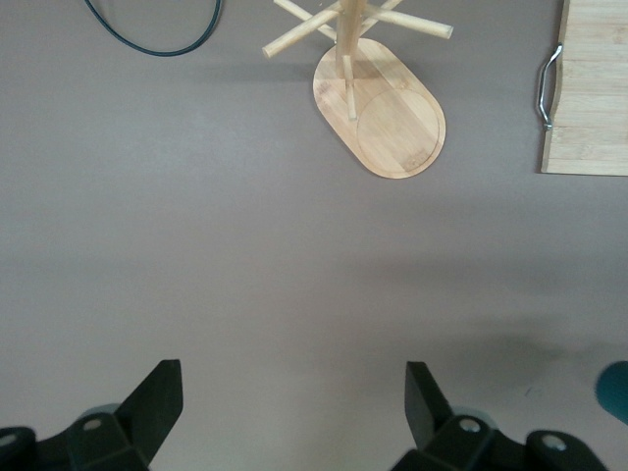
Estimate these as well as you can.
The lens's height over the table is 23.1in.
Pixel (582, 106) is 0.7in above the table.
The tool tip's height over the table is 17.1in.
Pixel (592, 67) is 0.6in above the table.
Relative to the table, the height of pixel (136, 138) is 0.0in.
